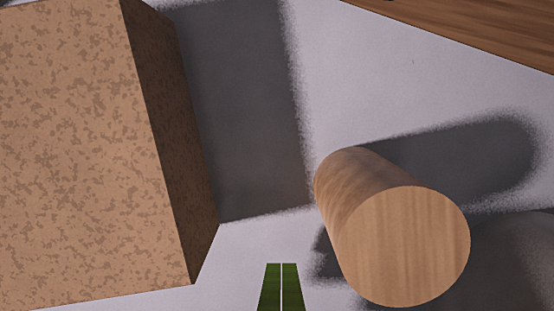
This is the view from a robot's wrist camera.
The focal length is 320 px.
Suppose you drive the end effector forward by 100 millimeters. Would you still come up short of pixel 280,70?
no
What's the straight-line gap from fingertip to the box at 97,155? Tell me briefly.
Estimated at 80 millimeters.
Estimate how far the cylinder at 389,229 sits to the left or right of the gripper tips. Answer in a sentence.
It's 29 millimeters to the right.
